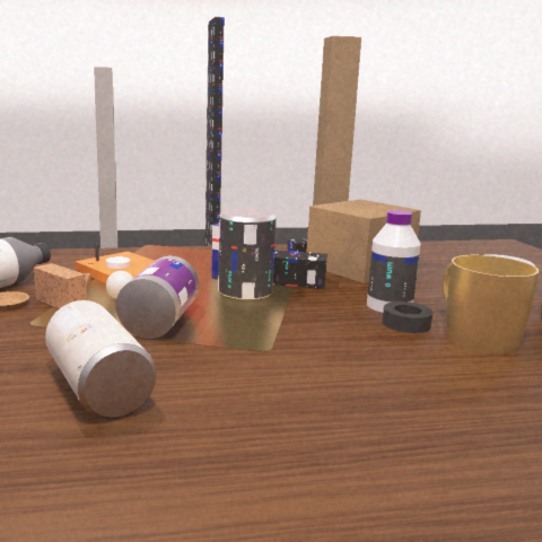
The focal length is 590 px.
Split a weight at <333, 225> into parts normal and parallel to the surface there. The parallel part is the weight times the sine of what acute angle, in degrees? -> 90
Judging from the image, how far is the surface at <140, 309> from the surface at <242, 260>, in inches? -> 7
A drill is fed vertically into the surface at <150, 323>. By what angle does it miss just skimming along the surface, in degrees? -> 0
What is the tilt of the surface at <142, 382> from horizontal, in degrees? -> 90
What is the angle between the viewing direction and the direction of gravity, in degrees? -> 74
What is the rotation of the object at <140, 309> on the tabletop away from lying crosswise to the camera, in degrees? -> 82
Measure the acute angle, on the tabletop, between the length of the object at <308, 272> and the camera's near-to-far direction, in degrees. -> 84
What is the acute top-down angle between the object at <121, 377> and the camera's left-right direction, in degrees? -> 57
